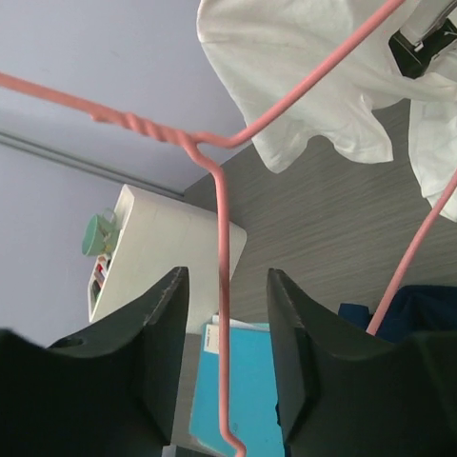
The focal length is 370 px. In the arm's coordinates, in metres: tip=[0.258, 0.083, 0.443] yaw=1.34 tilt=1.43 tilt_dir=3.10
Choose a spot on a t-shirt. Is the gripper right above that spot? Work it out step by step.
T-shirt: at (307, 67)
Where the gripper would land: right of the image
Error right in the image ≈ -0.044 m
Error up in the image ≈ 0.253 m
Image right, in the arm's axes = (cos(yaw), sin(yaw)) = (cos(1.34), sin(1.34)) = (0.229, 0.973)
Image up, in the arm's axes = (-sin(yaw), cos(yaw)) = (-0.973, 0.229)
Move = error right × image right + error up × image up = -0.044 × (0.229, 0.973) + 0.253 × (-0.973, 0.229) = (-0.256, 0.015) m
Target = tip + move = (0.258, 0.083) + (-0.256, 0.015) = (0.002, 0.098) m
Length of the move = √((-0.256)² + 0.015²) = 0.256 m
Lined up (within 0.02 m)? 0.256 ≥ 0.02, so no
